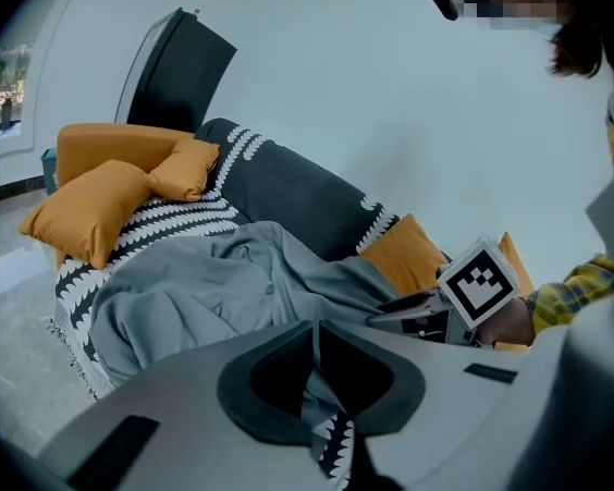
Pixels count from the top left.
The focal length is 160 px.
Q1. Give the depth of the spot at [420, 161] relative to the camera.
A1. It's 414 mm away.

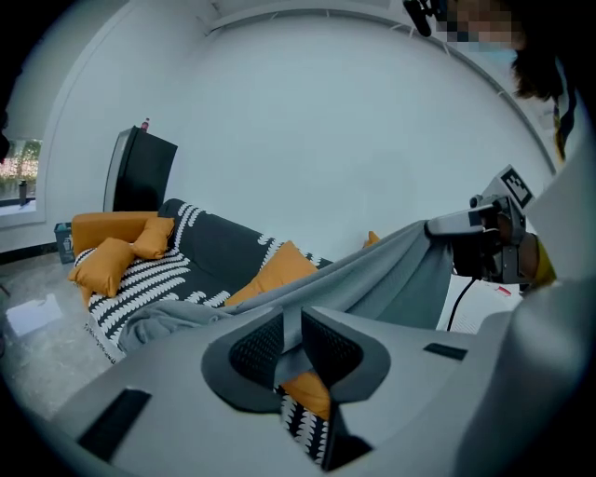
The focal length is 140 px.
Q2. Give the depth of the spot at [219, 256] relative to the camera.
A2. It's 663 mm away.

